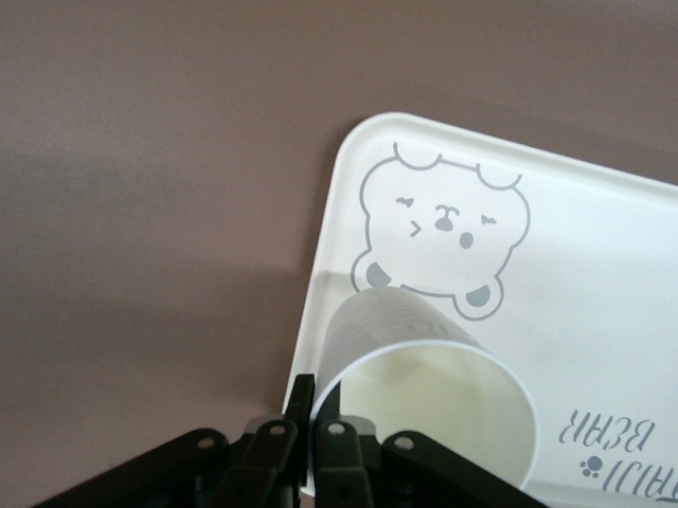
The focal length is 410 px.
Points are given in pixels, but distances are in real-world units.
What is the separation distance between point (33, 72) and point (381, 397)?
245 millimetres

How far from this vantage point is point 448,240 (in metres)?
0.24

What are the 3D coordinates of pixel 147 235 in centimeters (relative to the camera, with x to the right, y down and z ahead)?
(-10.5, -1.2, 22.1)

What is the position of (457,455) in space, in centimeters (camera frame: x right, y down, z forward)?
(3.0, 5.1, 10.5)

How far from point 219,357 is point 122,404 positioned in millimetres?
60

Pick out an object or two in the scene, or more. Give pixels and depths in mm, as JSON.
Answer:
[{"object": "tray", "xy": [592, 264], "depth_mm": 250}]

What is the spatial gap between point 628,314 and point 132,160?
308mm

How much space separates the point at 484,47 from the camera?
0.755ft

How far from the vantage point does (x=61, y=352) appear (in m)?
0.22

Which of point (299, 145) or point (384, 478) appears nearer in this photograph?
point (384, 478)

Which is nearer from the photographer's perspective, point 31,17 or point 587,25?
point 31,17

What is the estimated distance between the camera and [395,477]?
0.351 feet

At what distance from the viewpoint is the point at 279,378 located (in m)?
0.24

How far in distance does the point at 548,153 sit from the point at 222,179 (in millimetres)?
183

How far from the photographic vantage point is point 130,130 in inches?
8.41

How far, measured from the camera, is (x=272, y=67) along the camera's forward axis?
0.22 meters

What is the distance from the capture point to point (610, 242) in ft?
0.82

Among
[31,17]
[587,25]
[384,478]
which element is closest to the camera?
[384,478]
